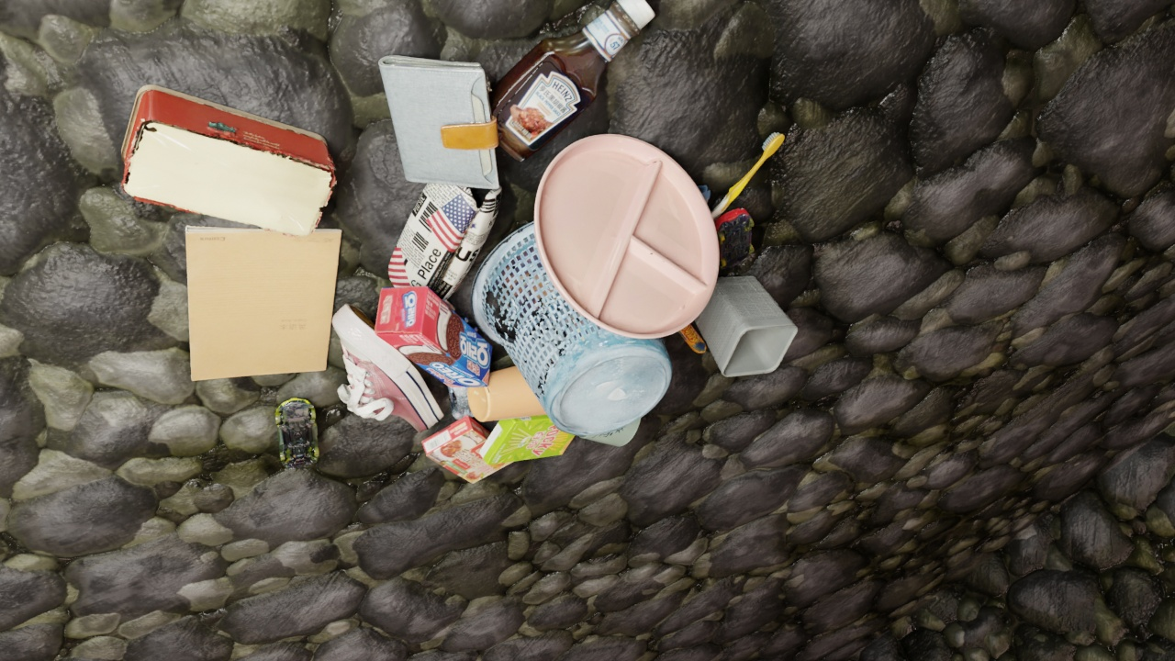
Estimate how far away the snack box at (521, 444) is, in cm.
120.1
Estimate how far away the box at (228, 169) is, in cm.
75.9
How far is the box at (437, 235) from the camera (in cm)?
91.8
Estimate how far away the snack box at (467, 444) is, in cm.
119.5
